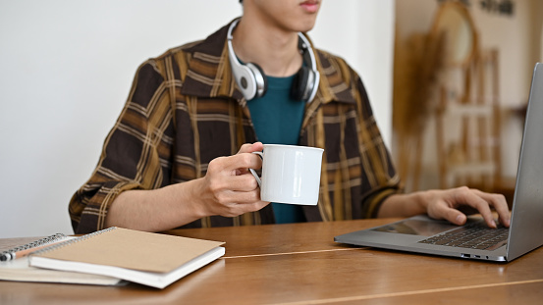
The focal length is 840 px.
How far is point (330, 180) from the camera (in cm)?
160.5
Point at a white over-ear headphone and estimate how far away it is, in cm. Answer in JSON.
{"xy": [258, 78], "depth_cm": 144.2}
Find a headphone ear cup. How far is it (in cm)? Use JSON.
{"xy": [300, 83], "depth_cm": 151.2}
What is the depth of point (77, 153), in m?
1.812
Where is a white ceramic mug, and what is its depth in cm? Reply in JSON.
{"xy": [290, 174], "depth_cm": 103.9}
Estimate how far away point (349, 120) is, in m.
1.645
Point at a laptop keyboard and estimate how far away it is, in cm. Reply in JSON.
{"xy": [471, 237], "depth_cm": 117.6}
